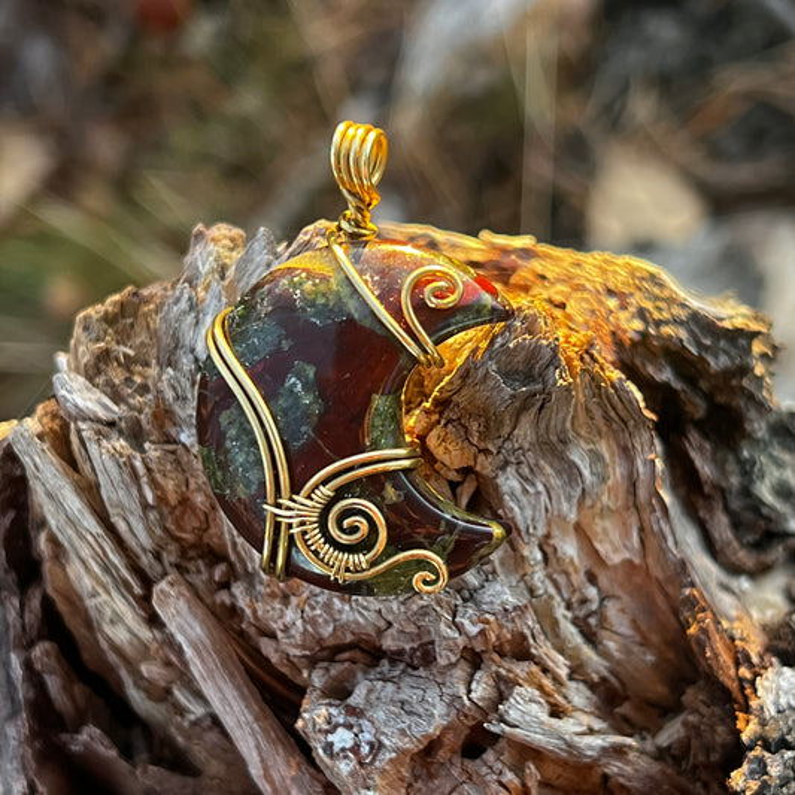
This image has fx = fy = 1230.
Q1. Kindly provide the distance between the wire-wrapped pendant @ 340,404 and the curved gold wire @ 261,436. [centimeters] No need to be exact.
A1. 1 cm

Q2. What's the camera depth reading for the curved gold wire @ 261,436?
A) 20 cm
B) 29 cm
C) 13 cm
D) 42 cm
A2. C

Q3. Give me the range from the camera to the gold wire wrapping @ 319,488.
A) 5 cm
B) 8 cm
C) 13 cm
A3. C

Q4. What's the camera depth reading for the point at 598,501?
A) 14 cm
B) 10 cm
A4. A

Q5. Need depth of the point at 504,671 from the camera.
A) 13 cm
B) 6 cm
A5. A

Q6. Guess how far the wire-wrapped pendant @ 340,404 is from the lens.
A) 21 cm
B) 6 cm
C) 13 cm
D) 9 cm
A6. C

